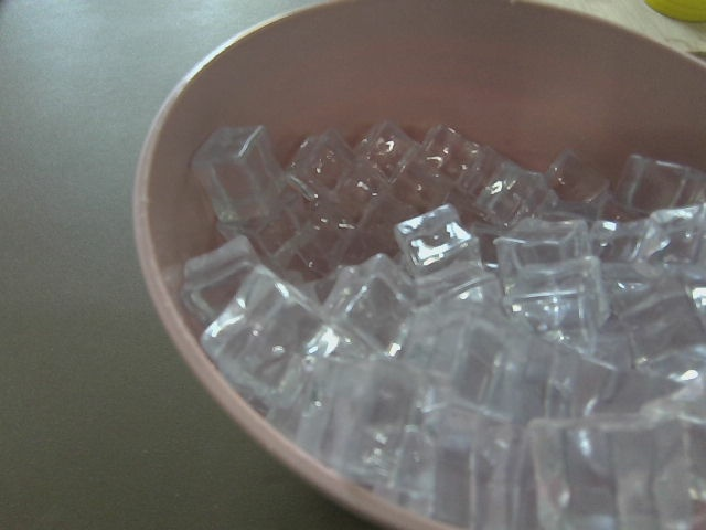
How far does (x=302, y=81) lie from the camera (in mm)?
206

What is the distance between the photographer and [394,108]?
0.227 m

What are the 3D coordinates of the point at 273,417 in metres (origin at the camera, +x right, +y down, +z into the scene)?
(-0.020, 0.037, 0.126)

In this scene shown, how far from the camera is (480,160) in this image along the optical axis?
0.765 feet

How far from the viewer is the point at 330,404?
0.404 feet

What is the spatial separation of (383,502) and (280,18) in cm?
16.9

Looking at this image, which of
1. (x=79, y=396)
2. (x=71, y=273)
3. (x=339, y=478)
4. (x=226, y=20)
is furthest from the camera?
(x=226, y=20)

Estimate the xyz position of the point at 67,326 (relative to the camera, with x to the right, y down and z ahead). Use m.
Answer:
(-0.117, 0.024, 0.210)

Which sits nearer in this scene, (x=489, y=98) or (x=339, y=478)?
(x=339, y=478)

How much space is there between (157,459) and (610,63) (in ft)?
0.752

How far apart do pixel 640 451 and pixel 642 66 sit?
0.506ft

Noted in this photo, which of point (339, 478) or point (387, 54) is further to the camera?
point (387, 54)

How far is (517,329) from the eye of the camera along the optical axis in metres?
0.150

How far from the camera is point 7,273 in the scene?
8.77 inches

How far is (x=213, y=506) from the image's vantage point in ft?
0.566

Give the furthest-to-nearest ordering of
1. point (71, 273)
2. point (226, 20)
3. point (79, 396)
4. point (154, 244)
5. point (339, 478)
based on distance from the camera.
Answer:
1. point (226, 20)
2. point (71, 273)
3. point (79, 396)
4. point (154, 244)
5. point (339, 478)

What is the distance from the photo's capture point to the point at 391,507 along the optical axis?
100mm

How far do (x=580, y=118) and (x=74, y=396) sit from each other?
0.234 meters

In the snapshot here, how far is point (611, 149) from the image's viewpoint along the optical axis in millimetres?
219

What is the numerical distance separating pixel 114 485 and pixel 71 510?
14 mm

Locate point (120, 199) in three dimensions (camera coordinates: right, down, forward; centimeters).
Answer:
(-11.5, -3.4, 25.3)

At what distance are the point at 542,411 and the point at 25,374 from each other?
0.609ft

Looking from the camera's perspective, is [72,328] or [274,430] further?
[72,328]
